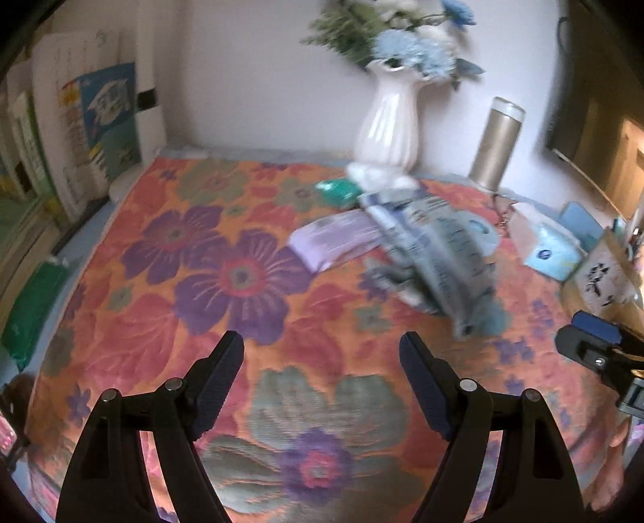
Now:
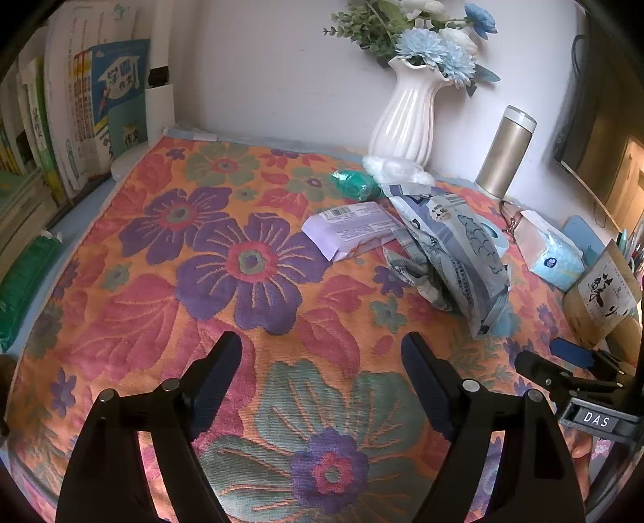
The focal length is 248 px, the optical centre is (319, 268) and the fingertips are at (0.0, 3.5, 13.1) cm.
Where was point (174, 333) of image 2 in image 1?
[175, 346]
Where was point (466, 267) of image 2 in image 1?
[445, 270]
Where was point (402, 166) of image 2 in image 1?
[384, 172]
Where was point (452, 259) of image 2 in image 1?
[433, 262]
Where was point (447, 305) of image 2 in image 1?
[431, 307]
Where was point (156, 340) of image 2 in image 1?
[160, 354]
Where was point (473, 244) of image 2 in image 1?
[453, 247]
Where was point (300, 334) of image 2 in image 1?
[287, 343]
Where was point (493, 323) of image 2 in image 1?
[479, 323]
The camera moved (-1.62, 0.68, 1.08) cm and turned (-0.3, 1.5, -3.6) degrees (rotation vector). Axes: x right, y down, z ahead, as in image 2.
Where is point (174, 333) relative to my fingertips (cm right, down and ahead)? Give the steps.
Same point in image 1: (175, 346)
Lens distortion: too large to triangulate
Depth ~ 12.7 cm
Right of the camera ~ -8.7 cm
Down from the camera ~ 3.9 cm
Offset = (right, down, depth) - fingertips = (-8.7, 3.9, 12.7) - (0.0, 3.5, 13.1) = (-8.7, 0.4, -0.4) cm
Would closing now pinch that exact spot? no
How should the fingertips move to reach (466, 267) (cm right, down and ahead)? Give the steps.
Same point in image 1: (445, 270)
Lens distortion: too large to triangulate
Depth ~ 14.4 cm
Right of the camera ~ 9.8 cm
Down from the camera ~ -0.1 cm
Offset = (right, down, depth) - fingertips = (9.8, -0.1, 14.4) - (0.0, 3.5, 13.1) = (9.8, -3.6, 1.3) cm
Would closing now pinch that exact spot? no
